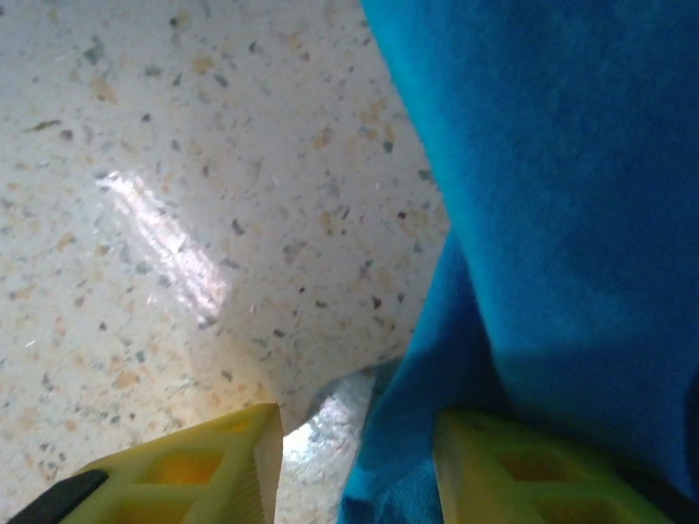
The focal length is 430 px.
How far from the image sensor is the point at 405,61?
0.228 feet

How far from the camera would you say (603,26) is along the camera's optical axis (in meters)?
0.063

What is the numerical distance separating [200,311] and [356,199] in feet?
0.131

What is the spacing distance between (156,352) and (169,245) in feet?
0.080

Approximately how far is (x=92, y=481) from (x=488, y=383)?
0.070 m

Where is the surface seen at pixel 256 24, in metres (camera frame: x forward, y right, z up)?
(0.073, -0.016, 0.041)

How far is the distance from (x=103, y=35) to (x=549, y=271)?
0.287 feet

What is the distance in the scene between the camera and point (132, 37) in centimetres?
7.4

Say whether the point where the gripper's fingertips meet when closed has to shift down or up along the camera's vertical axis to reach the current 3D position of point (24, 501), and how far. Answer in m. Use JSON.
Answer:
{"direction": "down", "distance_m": 0.024}

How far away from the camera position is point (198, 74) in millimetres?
75

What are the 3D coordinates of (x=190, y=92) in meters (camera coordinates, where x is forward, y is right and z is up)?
(0.076, -0.029, 0.031)

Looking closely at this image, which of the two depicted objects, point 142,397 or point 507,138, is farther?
point 142,397

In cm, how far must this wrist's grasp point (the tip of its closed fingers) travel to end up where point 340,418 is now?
0.4

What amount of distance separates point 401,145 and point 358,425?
6.0 cm

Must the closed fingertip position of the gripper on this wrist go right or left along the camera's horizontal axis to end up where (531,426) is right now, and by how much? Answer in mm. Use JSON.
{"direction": "right", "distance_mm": 32}

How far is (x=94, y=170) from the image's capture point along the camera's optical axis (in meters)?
0.081

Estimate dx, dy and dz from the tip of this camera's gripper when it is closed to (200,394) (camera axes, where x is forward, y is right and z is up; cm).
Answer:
(0.1, -3.5, 0.6)

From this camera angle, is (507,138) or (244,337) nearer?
(507,138)

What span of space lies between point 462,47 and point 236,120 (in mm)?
40

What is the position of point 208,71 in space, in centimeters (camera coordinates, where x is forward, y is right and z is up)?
(7.5, -2.5, 3.5)

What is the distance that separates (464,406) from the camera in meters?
0.087

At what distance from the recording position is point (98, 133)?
0.260ft

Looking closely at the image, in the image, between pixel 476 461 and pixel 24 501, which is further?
pixel 24 501

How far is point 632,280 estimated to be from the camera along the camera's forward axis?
70 millimetres

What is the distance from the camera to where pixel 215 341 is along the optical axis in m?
0.090
